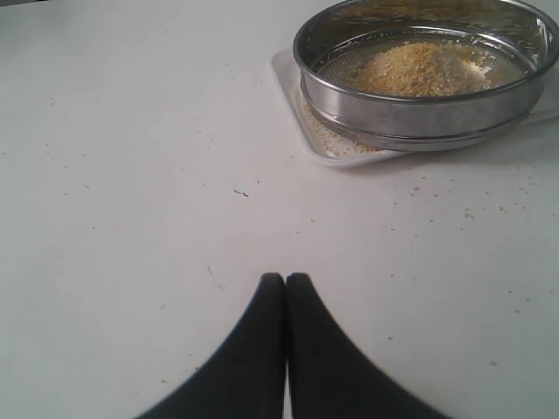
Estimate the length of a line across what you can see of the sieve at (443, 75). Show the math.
True size ≈ 17.2 cm
Edge pixels: (300, 75), (545, 75)
Size in pixels = 545 - 300 = 245 px
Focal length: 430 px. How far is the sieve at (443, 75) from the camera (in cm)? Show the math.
Depth = focal length * true size / size in pixels = 430 * 17.2 / 245 = 30.2 cm
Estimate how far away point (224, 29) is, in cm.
53.7
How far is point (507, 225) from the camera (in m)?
0.281
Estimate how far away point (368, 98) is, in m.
0.297
